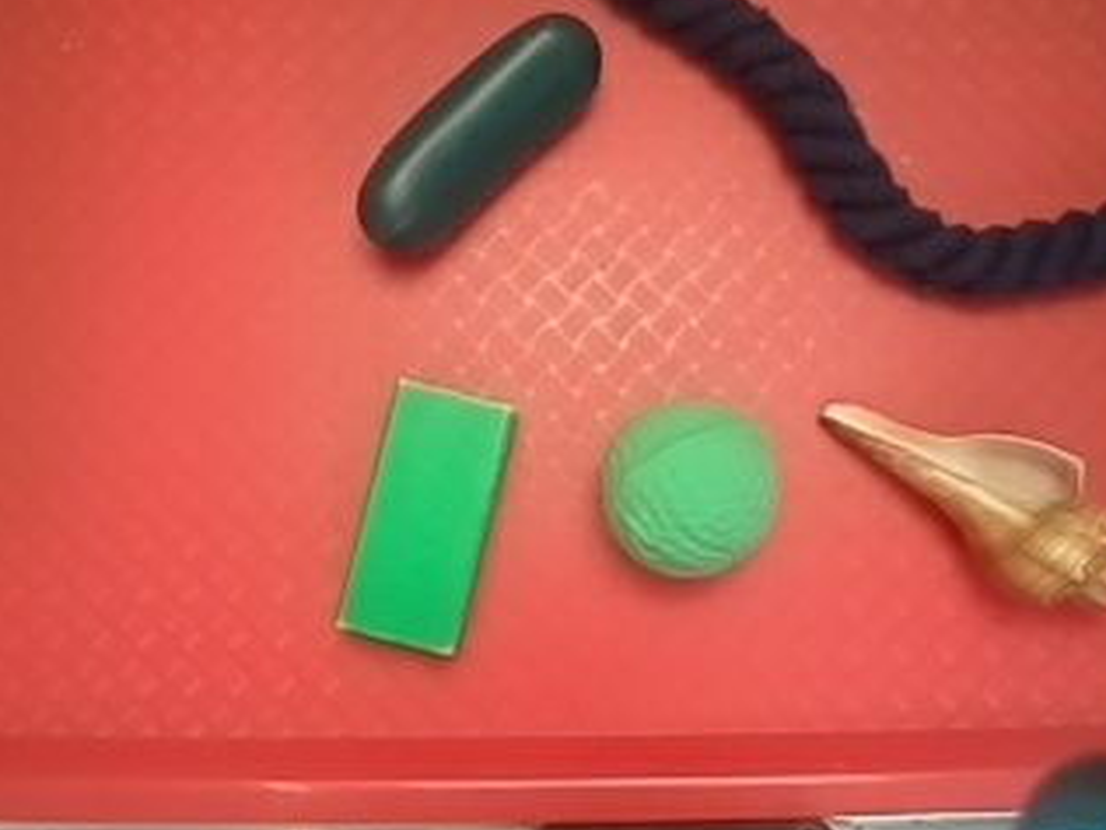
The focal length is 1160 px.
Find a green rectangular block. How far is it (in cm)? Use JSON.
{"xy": [428, 516], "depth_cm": 27.7}
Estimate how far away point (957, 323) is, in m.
0.29
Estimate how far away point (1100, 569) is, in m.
0.26
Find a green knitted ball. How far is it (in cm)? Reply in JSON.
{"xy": [687, 492], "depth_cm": 25.4}
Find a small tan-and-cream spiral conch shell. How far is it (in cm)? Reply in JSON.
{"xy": [999, 509], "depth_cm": 27.1}
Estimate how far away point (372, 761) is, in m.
0.28
